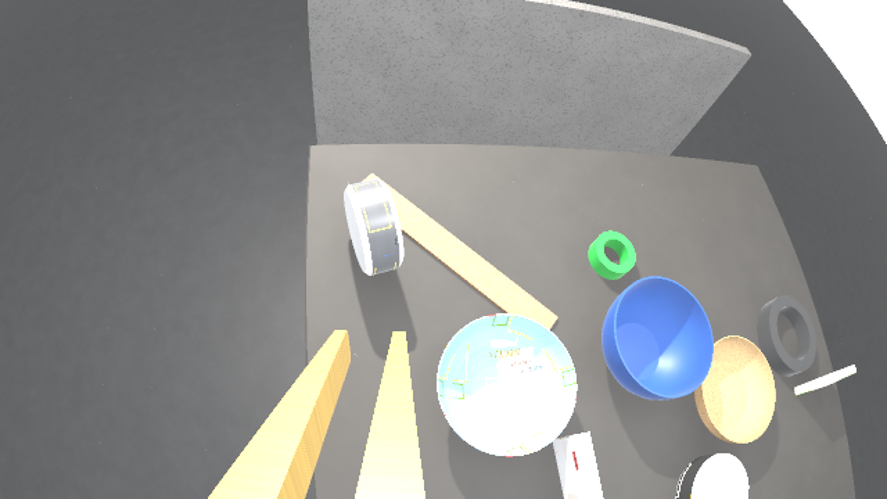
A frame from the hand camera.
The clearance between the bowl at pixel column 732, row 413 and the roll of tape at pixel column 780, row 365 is 4.5 cm.
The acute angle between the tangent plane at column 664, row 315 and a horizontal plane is 55°.
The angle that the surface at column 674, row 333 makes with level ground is 53°.
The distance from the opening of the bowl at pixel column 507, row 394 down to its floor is 4.3 cm.
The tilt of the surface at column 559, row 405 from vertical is 36°.
